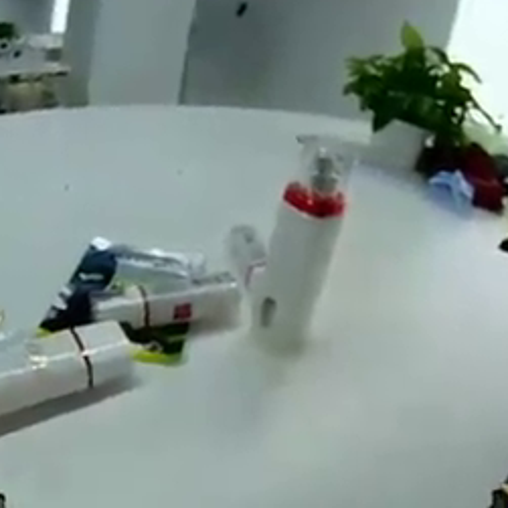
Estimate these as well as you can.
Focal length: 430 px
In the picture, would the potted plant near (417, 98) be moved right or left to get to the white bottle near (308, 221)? left
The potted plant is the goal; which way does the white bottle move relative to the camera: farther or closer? farther
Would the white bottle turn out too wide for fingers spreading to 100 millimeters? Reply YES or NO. NO
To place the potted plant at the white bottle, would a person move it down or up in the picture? down
